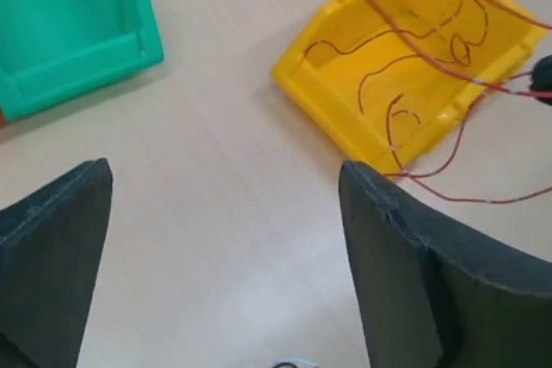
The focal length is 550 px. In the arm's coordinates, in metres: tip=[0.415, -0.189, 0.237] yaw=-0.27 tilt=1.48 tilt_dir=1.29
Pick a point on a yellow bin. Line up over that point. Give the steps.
Yellow bin: pixel (410, 68)
Where the gripper would land: (187, 341)
Offset right in the picture ≈ 0.181 m
Offset up in the picture ≈ 0.226 m
Picture right, in the arm's axes = (cos(yaw), sin(yaw)) = (cos(-0.27), sin(-0.27)) = (0.964, -0.267)
Picture up, in the arm's axes = (-sin(yaw), cos(yaw)) = (0.267, 0.964)
Move = offset right · picture right + offset up · picture up = 0.181 · (0.964, -0.267) + 0.226 · (0.267, 0.964) = (0.235, 0.170) m
New position = tip + move = (0.415, -0.189) + (0.235, 0.170) = (0.650, -0.019) m
Length of the move = √(0.235² + 0.170²) = 0.290 m
Lined up before the move (within 0.02 m)? 0.290 ≥ 0.02, so no
